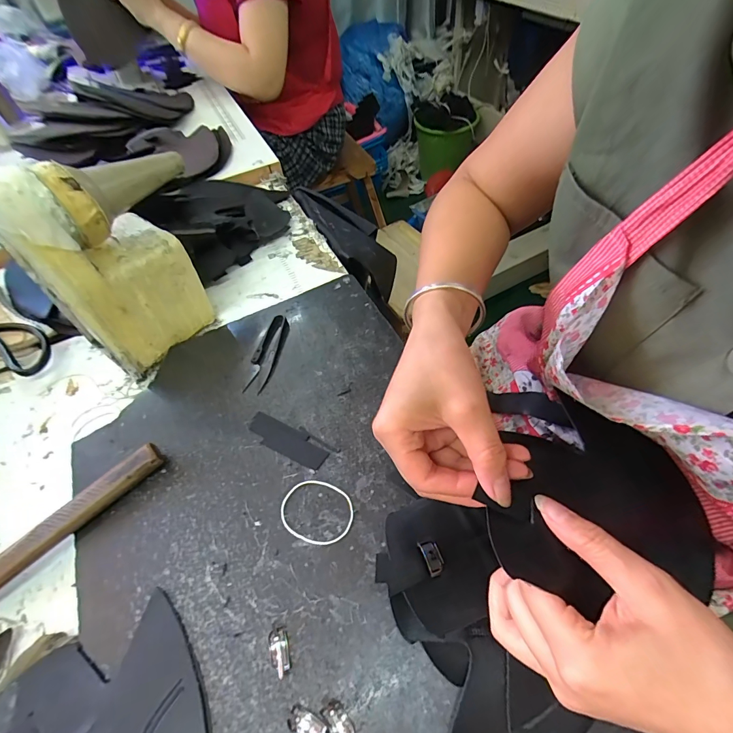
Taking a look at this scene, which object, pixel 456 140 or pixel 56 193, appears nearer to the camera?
pixel 56 193

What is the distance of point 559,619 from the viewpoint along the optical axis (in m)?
0.174

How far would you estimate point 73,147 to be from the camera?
2.156 ft

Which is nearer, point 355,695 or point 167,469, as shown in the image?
point 355,695

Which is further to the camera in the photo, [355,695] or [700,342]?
[355,695]

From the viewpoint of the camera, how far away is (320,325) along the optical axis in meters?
0.432

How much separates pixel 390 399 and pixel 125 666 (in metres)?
0.267

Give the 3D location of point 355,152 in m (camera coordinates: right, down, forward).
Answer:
(-0.031, -0.618, 1.085)

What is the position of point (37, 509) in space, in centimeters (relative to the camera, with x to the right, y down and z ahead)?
(-30.9, 13.4, 35.3)

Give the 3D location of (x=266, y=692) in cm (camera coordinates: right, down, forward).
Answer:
(-6.6, 21.7, 25.0)

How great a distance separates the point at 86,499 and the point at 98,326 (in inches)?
6.18

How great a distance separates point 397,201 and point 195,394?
1.739 m

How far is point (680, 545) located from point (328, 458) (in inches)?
10.52

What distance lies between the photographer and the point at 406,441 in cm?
21.8

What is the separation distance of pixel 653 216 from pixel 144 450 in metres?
0.409

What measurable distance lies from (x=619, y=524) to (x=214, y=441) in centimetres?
34.6

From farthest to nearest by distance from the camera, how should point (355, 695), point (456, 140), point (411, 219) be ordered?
1. point (456, 140)
2. point (411, 219)
3. point (355, 695)

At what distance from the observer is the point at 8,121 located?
0.743 metres

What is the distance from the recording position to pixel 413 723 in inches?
9.33

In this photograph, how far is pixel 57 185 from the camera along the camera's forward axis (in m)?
0.307

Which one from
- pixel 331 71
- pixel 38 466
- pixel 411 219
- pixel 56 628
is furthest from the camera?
pixel 411 219

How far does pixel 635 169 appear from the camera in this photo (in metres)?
0.208

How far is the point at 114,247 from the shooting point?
37.1 centimetres
